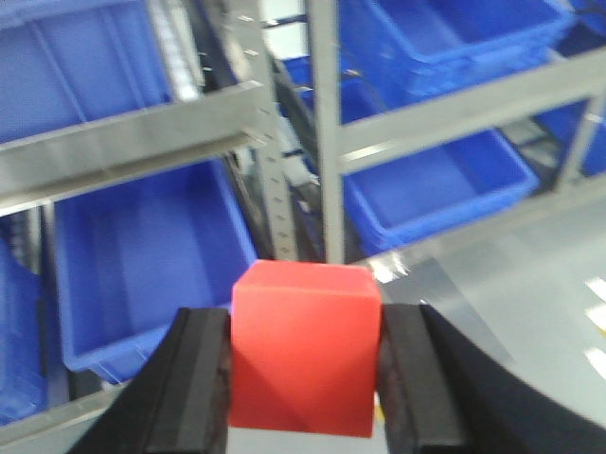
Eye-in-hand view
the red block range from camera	103 millimetres.
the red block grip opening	32 millimetres.
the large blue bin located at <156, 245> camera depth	1066 millimetres.
